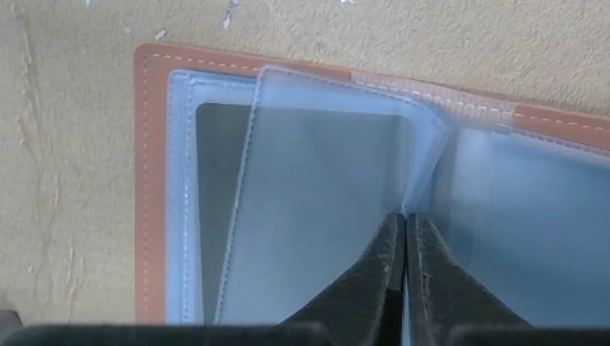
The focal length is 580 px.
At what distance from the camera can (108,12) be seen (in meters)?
0.168

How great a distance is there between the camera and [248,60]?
0.518 ft

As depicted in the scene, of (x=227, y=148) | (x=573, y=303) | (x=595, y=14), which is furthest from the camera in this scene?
(x=227, y=148)

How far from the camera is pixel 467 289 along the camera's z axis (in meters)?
0.092

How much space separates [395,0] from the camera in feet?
0.461

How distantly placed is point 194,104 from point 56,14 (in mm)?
46

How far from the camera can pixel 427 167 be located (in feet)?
0.485

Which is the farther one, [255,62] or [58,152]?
[58,152]

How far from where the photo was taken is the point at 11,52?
7.17 inches

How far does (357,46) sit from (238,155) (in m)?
0.046

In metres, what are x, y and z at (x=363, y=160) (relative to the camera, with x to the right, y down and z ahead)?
(0.016, -0.003, 0.154)

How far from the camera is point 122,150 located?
0.180 metres

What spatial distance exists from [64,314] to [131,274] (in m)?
0.032

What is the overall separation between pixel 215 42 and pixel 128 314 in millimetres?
93

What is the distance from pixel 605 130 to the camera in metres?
0.131

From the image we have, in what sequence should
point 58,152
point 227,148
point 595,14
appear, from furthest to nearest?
1. point 58,152
2. point 227,148
3. point 595,14

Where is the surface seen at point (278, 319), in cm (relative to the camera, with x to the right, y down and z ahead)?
(-0.7, 4.4, 17.9)

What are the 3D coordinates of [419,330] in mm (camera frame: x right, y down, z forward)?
(15, 21, 76)

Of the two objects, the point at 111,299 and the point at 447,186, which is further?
the point at 111,299

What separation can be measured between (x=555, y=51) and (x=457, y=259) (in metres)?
0.060

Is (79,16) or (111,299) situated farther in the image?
(111,299)

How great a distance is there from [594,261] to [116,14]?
5.65 inches

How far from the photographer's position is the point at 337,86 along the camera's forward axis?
0.151 meters
